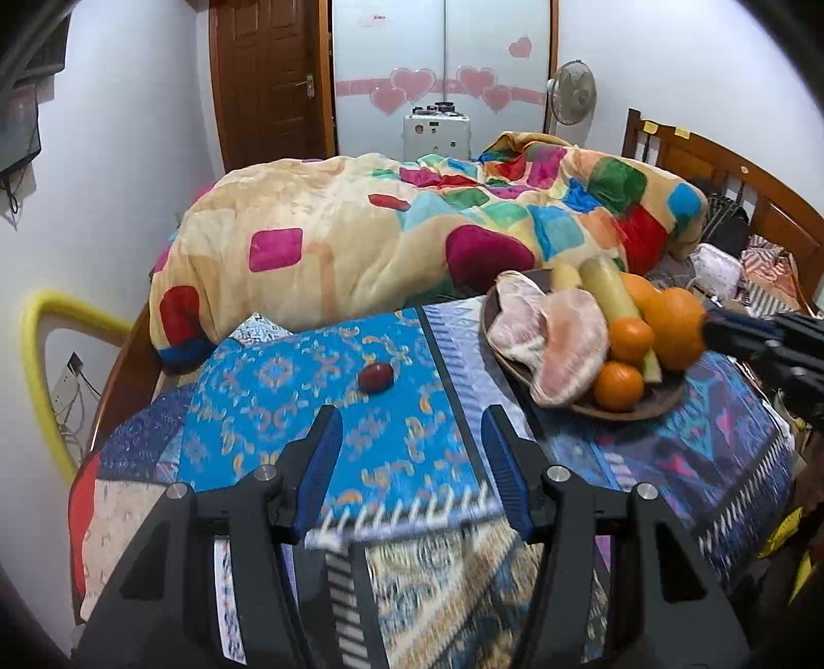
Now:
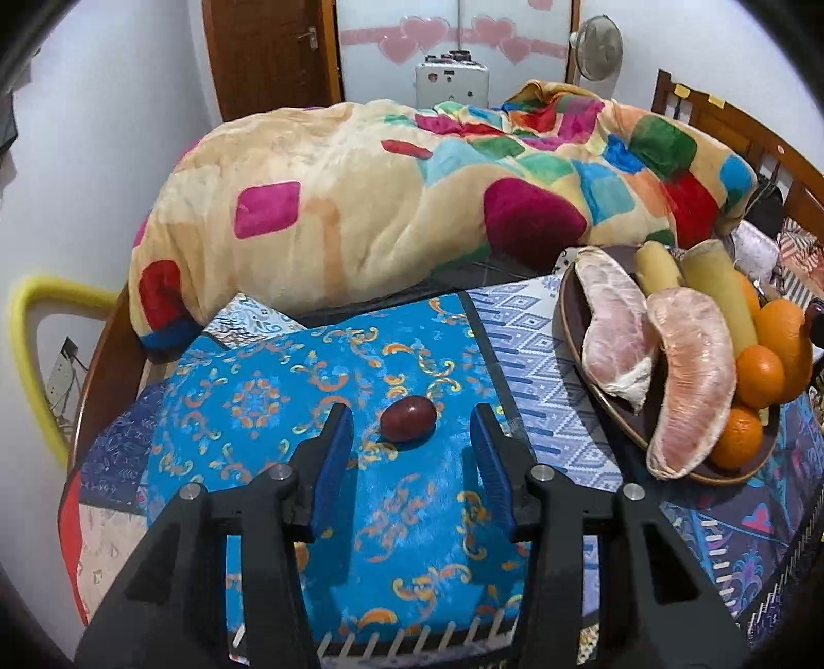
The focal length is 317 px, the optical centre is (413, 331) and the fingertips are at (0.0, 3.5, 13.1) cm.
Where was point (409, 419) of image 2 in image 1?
[377, 373]
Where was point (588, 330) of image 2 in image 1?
[495, 320]
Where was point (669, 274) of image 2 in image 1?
[570, 284]
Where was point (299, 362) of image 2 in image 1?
[307, 347]
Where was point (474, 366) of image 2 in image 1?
[421, 349]
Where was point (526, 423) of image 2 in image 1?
[453, 381]
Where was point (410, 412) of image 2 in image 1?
[377, 370]
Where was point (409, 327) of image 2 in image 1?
[380, 327]
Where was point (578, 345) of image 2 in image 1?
[487, 330]
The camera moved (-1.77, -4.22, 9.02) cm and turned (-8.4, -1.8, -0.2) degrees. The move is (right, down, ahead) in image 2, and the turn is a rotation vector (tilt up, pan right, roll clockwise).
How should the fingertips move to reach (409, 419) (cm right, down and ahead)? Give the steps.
Match in image 1: (377, 373)
Lens distortion: small
Without the rotation = (377, 373) rotated by (8.4, 1.8, 0.2) degrees = (387, 326)
Shift in y = 326 − 419 = -93 px
Pixels from centre = 326 − 331 = -5 px
Depth = (focal length × move down − pixels from centre × move ahead) / shift = (317 × (-4.22) − (-5) × 9.02) / (-93) = (-1337.74 − (-45.1)) / (-93) = -1292.64 / (-93) = 13.9 cm
Right of the camera = (x − centre x) × depth / focal length = (409 − 413) × 13.9 / 317 = -0.2 cm
Down from the camera = (y − centre y) × depth / focal length = (419 − 331) × 13.9 / 317 = 3.9 cm
Offset = (right, down, depth) − fingertips = (-0.2, 3.9, 13.9) − (0.0, 3.5, 13.1) = (-0.2, 0.4, 0.8) cm
Would closing now pinch that exact spot? maybe
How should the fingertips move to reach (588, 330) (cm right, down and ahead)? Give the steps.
Match in image 1: (495, 320)
Lens distortion: too large to triangulate
Depth ≈ 14.3 cm
Right of the camera ≈ 8.9 cm
Down from the camera ≈ -0.1 cm
Offset = (right, down, depth) − fingertips = (8.9, -0.1, 14.3) − (0.0, 3.5, 13.1) = (8.9, -3.6, 1.2) cm
Would closing now pinch that exact spot? no
